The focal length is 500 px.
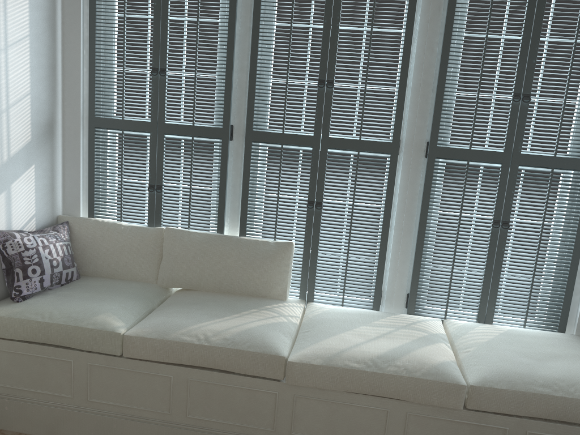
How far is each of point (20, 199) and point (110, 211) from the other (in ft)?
1.66

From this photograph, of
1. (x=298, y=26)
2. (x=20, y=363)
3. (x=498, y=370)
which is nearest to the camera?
(x=498, y=370)

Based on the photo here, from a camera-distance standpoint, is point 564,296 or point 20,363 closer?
point 20,363

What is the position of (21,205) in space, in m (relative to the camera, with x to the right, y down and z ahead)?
(-1.46, -0.07, 2.74)

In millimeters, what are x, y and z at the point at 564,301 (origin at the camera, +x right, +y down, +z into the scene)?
(1507, 458, 2753)

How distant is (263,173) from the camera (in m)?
2.89

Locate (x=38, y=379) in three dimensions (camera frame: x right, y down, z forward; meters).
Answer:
(-1.23, 0.79, 2.47)

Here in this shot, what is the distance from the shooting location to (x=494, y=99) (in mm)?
2702

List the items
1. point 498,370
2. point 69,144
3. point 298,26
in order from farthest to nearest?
point 69,144, point 298,26, point 498,370

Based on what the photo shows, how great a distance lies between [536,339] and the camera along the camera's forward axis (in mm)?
2579

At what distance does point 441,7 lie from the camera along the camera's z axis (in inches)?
104

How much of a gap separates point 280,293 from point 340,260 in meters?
0.40

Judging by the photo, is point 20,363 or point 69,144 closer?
point 20,363

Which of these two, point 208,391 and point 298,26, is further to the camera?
point 298,26

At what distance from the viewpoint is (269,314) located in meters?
2.62

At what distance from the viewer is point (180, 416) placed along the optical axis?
2.38 m

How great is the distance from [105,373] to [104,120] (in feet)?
4.76

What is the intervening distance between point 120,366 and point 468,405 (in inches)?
62.6

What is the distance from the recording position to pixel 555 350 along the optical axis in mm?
2463

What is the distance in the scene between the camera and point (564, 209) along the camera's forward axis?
275 cm

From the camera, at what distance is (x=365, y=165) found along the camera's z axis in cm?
280

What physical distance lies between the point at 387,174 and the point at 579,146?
1.01m

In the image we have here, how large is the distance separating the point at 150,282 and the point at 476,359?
1815mm
